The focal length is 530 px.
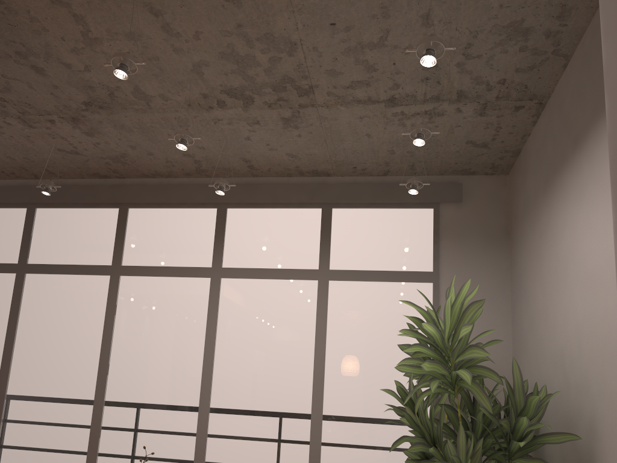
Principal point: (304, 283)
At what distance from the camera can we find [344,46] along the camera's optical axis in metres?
3.13

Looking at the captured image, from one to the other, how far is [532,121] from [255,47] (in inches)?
81.4

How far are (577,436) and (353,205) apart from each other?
2.88 m

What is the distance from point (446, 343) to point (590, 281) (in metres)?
0.80

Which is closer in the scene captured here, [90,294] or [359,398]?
[359,398]

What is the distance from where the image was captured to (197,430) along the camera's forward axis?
473 cm

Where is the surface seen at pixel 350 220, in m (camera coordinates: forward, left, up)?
(4.91, -0.43, 0.58)

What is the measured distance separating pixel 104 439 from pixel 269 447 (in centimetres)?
154

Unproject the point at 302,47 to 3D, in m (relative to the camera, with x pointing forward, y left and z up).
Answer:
(3.17, 0.01, 1.40)

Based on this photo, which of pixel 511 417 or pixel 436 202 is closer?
pixel 511 417

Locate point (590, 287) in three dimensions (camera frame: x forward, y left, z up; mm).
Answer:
(2741, -1472, -24)

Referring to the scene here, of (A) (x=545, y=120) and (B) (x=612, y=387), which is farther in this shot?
(A) (x=545, y=120)

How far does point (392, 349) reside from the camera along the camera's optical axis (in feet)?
15.1

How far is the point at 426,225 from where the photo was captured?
189 inches

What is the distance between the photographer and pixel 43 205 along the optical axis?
5.45 meters

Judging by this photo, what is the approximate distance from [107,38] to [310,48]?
1.21 metres

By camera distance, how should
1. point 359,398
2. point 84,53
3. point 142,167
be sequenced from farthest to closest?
1. point 142,167
2. point 359,398
3. point 84,53

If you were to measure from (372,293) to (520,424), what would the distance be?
2.23 metres

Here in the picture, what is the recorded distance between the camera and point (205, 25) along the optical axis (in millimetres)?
3013

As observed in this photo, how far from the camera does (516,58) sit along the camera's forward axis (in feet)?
10.3

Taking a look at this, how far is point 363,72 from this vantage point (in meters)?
3.38

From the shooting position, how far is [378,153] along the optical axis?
14.7 feet

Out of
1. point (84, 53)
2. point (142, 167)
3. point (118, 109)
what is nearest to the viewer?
point (84, 53)
